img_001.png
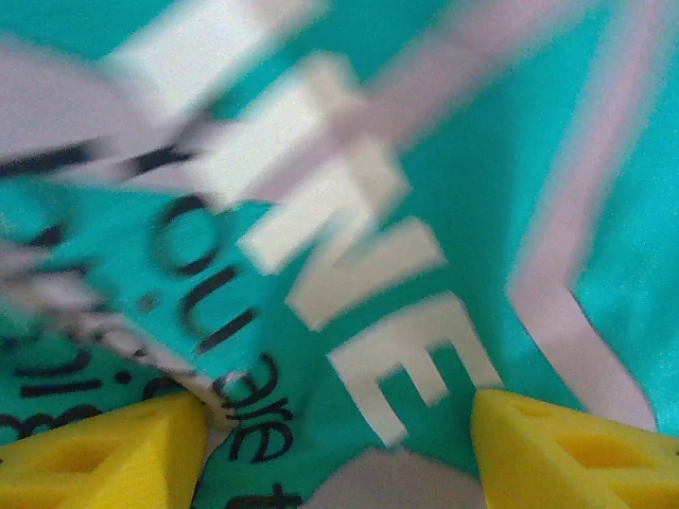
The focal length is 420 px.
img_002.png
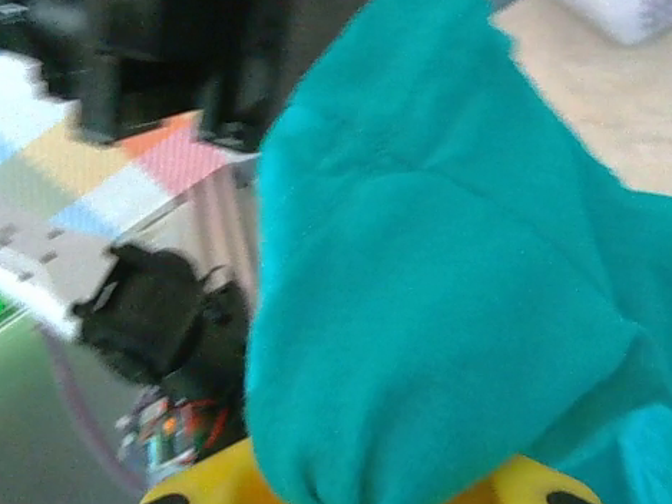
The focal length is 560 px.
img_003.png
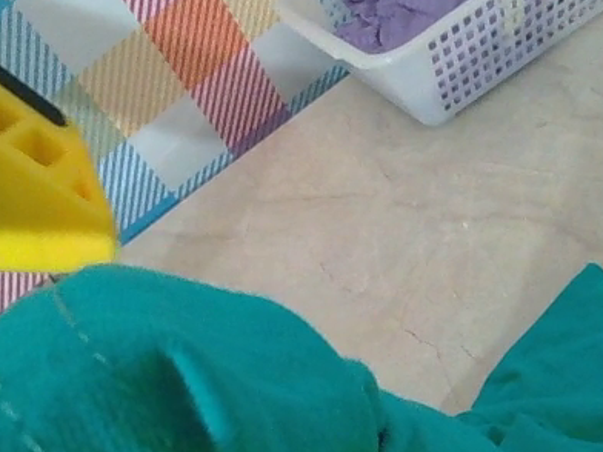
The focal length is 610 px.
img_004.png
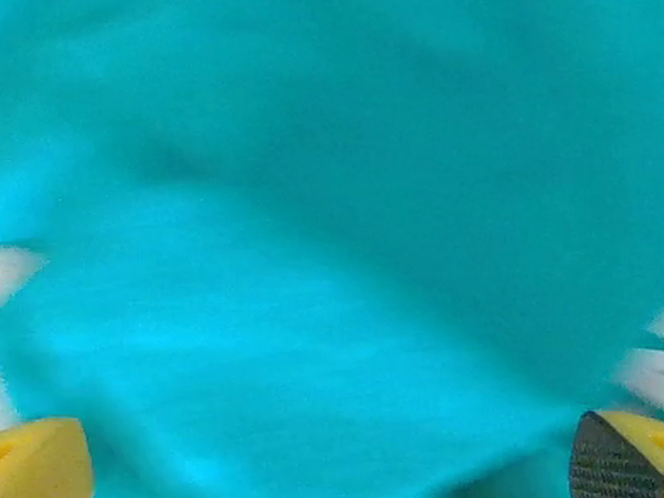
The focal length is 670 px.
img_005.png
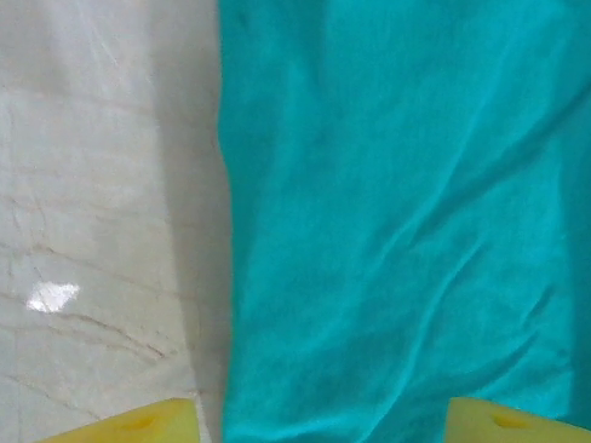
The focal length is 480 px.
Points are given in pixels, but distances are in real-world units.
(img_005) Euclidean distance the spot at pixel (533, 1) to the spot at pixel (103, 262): 11.2 cm
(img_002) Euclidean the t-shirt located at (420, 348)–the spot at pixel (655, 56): 50.3 cm
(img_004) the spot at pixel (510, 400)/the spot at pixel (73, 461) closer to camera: the spot at pixel (73, 461)
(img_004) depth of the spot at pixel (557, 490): 19.7 cm
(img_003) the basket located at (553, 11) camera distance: 51.2 cm
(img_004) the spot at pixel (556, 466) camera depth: 19.6 cm
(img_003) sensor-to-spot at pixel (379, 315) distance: 43.5 cm
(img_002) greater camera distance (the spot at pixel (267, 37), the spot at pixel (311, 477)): the spot at pixel (267, 37)
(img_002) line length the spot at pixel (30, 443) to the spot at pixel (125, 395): 11.9 cm
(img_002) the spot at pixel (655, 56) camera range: 45.7 cm
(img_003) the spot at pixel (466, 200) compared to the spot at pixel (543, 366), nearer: the spot at pixel (543, 366)
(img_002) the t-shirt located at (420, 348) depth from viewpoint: 6.5 cm
